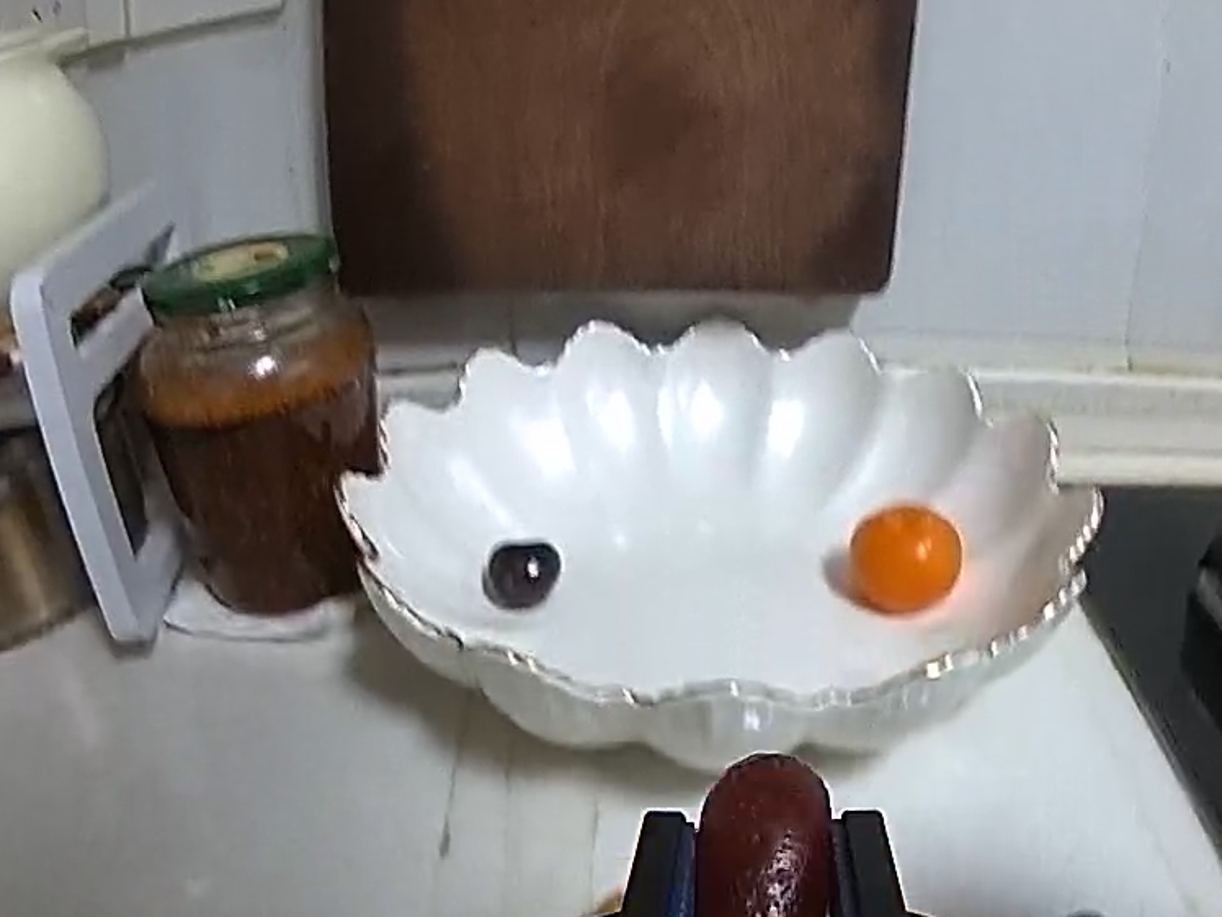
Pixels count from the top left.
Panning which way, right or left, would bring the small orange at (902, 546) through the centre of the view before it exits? right
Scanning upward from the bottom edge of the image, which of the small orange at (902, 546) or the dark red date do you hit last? the small orange
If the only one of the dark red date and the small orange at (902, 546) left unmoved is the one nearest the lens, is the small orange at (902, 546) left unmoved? no
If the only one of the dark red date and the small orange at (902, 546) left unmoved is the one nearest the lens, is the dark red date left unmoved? yes
